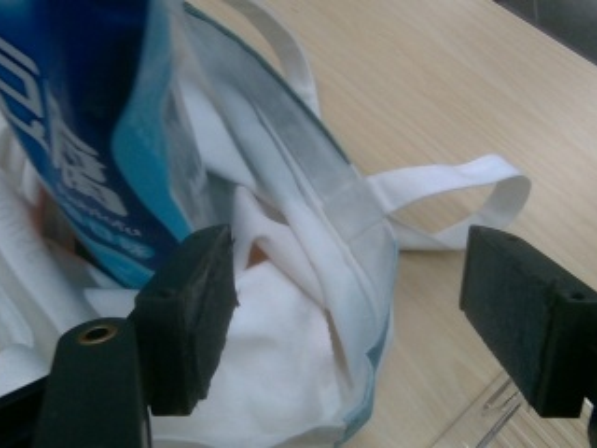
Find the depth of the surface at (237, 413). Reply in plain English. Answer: The distance between the lens and the surface at (237, 413) is 16.9 centimetres.
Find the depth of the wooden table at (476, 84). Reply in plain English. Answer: The distance between the lens and the wooden table at (476, 84) is 36.5 centimetres.
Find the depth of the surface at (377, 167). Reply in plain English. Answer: The distance between the lens and the surface at (377, 167) is 31.0 centimetres.
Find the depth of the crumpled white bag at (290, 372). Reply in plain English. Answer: The distance between the lens and the crumpled white bag at (290, 372) is 17.8 centimetres.
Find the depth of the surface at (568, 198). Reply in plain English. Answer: The distance between the lens and the surface at (568, 198) is 30.4 centimetres.
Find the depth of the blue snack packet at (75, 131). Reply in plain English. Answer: The distance between the lens and the blue snack packet at (75, 131) is 10.4 centimetres.
